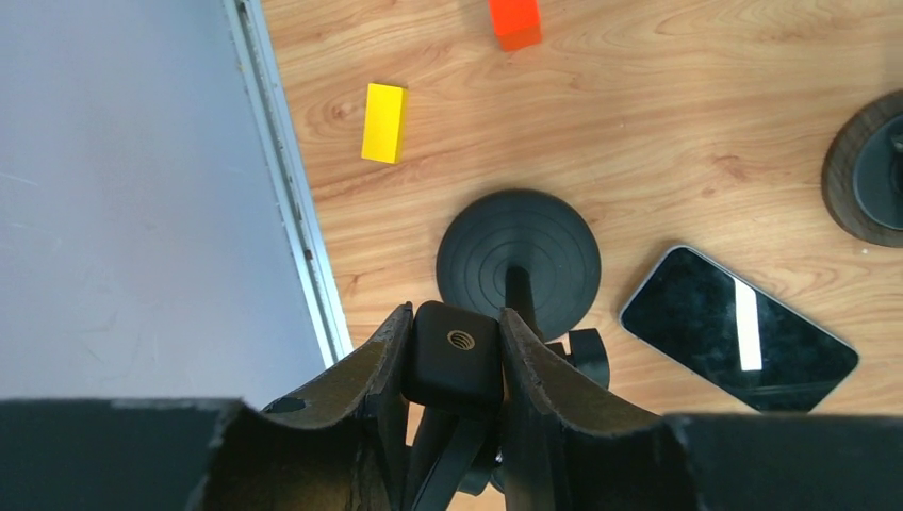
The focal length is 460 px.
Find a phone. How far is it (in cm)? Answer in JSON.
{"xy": [698, 313], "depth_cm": 30.8}
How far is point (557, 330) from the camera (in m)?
0.321
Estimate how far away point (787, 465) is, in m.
0.033
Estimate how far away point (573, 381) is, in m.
0.087
